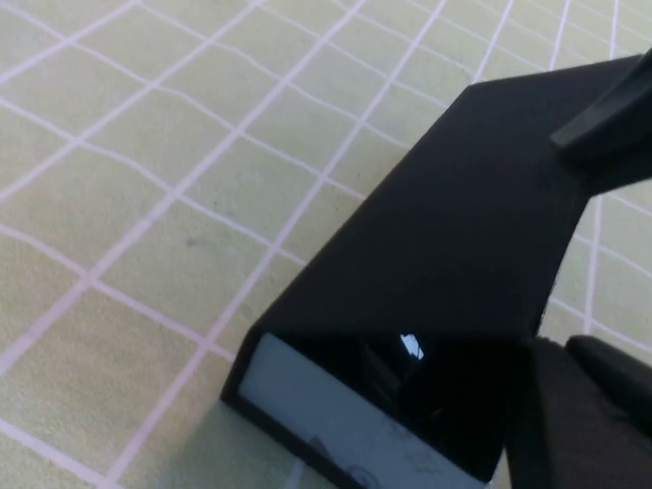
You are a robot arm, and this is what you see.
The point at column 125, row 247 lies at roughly 18.9 centimetres from the camera.
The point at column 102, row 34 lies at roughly 24.8 centimetres from the camera.
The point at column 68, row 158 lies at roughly 20.4 centimetres from the camera.
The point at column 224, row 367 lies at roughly 17.4 centimetres from the camera.
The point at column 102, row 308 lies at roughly 17.3 centimetres from the camera.
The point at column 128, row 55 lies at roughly 24.6 centimetres from the camera.
